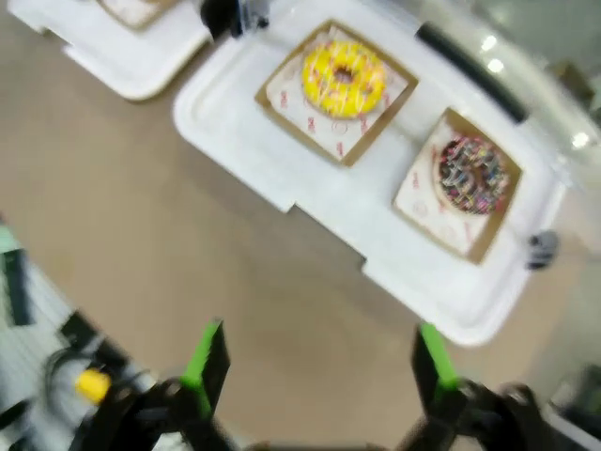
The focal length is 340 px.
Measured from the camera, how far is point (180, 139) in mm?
367

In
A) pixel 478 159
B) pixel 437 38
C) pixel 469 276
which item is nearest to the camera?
pixel 437 38

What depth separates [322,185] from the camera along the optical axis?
368 mm

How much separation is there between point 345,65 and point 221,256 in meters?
0.253

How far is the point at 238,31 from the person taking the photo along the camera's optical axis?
0.329 m

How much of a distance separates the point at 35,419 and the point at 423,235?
81.8 cm

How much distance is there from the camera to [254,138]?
364mm

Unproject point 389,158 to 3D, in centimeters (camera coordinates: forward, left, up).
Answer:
(37.3, -10.0, 8.6)

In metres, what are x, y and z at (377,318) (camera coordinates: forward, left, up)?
(0.378, -0.087, -0.098)

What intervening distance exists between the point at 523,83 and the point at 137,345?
46.8cm

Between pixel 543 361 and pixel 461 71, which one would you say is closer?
pixel 461 71

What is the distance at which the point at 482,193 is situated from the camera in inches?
13.45

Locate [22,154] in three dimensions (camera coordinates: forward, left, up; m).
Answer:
(0.356, 0.398, 0.113)

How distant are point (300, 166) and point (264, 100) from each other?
0.274 feet

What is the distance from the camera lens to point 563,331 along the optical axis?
394 mm

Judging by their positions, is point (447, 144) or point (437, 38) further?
point (447, 144)

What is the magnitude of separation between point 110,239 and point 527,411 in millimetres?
416

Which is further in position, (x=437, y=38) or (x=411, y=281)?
(x=411, y=281)

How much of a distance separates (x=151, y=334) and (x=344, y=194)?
0.909 feet

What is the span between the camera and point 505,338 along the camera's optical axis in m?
0.387

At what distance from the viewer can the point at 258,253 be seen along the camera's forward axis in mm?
372

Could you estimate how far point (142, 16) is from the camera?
348 mm

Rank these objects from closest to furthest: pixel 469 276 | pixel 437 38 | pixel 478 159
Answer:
pixel 437 38, pixel 478 159, pixel 469 276
